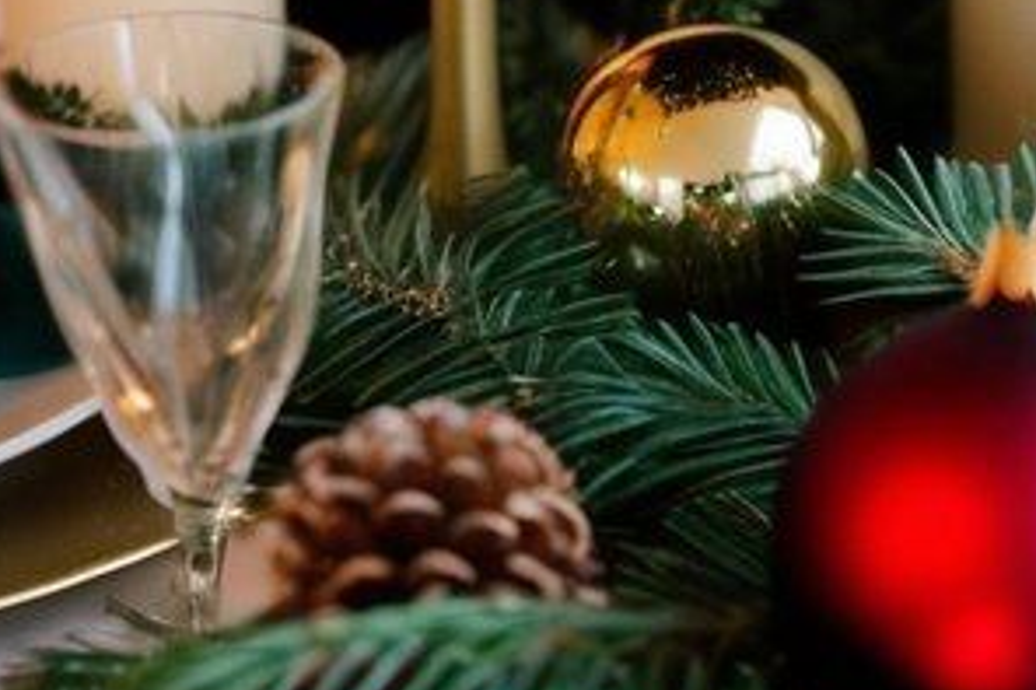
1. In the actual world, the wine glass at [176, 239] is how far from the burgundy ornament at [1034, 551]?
About 13.6 cm apart.
